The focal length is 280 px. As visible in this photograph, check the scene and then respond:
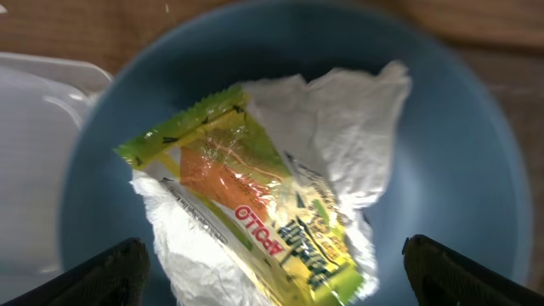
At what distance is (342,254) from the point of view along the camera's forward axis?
146 millimetres

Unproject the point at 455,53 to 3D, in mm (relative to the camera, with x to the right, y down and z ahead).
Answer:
(110, -61, 166)

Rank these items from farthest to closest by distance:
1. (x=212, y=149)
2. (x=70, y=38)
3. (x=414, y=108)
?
(x=70, y=38), (x=414, y=108), (x=212, y=149)

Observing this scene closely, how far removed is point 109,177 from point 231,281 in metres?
0.08

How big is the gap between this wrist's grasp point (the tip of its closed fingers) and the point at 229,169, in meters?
0.04

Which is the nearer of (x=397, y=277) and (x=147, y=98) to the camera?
(x=147, y=98)

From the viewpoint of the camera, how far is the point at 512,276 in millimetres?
121

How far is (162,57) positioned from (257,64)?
4.6 cm

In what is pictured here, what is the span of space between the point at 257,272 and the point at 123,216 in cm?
7.4

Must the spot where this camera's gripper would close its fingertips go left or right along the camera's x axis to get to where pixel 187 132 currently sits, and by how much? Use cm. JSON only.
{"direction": "left", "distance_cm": 3.4}

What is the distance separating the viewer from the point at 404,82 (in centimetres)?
13.2

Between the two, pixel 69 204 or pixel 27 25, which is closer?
pixel 69 204

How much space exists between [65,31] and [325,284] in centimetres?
20.4

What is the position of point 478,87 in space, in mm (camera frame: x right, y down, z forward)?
(87, -28, 115)

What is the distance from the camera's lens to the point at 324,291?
146 mm

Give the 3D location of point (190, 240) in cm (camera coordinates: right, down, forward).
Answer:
(-4.2, 4.4, 13.9)

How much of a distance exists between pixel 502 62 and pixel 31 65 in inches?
10.91

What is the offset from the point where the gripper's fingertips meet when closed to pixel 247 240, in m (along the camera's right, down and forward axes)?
(-0.011, 0.007, 0.035)

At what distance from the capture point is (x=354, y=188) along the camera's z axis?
14.7 centimetres

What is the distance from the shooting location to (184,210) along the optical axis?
121mm

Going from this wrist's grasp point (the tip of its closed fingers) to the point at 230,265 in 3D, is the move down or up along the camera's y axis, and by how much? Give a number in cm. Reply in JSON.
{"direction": "down", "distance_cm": 2.5}

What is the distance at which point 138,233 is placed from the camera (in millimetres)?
148

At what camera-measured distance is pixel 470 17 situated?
166mm

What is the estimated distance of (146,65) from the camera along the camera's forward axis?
11.7 cm

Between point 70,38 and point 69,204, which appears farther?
point 70,38

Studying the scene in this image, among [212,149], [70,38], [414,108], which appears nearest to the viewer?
[212,149]

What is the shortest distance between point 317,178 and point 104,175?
0.330 feet
